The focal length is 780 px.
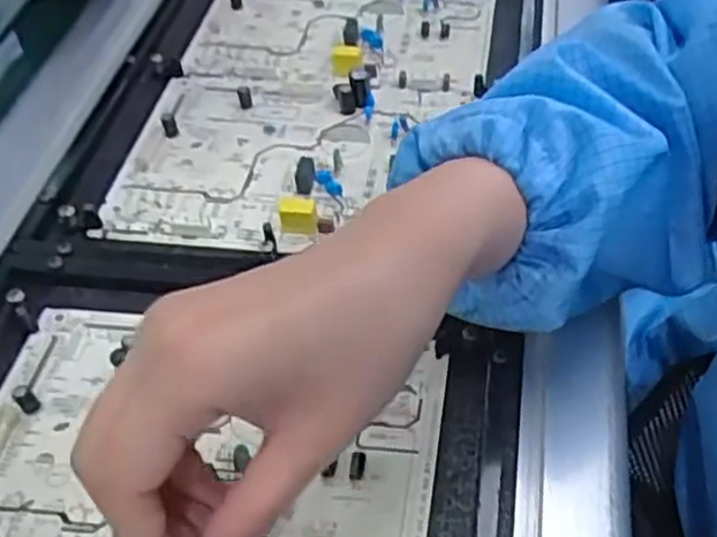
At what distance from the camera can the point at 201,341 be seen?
0.708 ft

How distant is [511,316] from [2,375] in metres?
0.24

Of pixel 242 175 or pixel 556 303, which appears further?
pixel 242 175

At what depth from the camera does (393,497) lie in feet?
1.07

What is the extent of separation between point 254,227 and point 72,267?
0.298 ft

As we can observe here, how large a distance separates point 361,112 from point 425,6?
131 millimetres

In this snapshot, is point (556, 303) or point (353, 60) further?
point (353, 60)

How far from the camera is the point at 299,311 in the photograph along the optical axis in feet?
0.76

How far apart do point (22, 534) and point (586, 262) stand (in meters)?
0.25

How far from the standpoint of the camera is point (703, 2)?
332 mm

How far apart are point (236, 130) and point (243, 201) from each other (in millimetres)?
65

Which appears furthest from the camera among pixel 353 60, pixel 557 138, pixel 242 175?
pixel 353 60

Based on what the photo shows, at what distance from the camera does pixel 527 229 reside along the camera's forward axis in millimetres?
288

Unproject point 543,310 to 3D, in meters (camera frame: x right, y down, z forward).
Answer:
(0.074, 0.017, 0.300)

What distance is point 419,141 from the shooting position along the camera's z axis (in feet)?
1.03

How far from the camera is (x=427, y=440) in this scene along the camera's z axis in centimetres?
34.0

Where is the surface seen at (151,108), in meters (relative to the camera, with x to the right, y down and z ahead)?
(-0.122, -0.095, 0.512)

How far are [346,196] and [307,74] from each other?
0.409 ft

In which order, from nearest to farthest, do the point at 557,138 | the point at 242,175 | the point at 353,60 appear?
the point at 557,138, the point at 242,175, the point at 353,60

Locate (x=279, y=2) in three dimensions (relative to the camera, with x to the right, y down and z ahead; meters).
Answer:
(-0.052, -0.189, 0.597)

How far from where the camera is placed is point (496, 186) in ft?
0.91

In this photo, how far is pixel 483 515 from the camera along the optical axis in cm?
30.1
